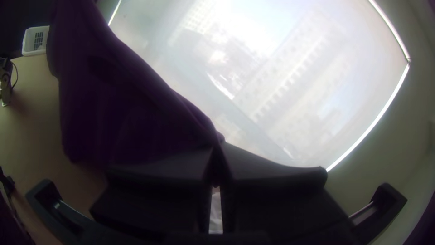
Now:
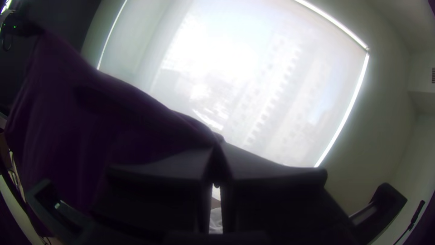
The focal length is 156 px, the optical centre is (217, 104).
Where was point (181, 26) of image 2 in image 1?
out of view
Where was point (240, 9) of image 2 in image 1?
out of view
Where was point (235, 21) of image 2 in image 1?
out of view
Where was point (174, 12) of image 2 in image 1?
out of view
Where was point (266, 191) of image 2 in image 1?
on the gripper
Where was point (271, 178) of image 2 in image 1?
on the gripper
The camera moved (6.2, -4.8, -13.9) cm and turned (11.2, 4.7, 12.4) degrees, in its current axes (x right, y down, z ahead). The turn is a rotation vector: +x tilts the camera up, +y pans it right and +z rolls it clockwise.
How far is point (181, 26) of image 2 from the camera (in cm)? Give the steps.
Match in image 1: out of view, so can't triangulate
Estimated depth ≈ 87.5 cm
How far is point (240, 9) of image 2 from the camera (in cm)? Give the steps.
Match in image 1: out of view, so can't triangulate
Estimated depth ≈ 78.4 cm
